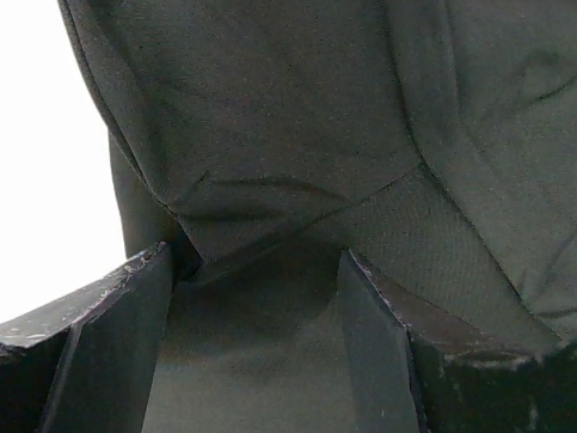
i need the depth for the black cloth at <249, 95>
Answer in mm.
Answer:
~133 millimetres.
How much distance separates the camera from pixel <223, 164>? Answer in mm.
Answer:
~135 millimetres.
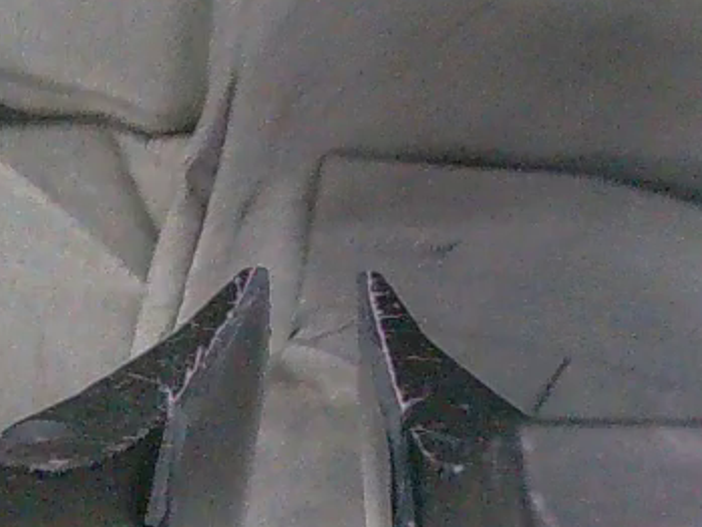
i need the depth for the cloth at <584, 15>
Answer in mm.
Answer:
~151 millimetres.
How much distance separates the camera from pixel <566, 224>? Answer in mm.
Answer:
~179 millimetres.
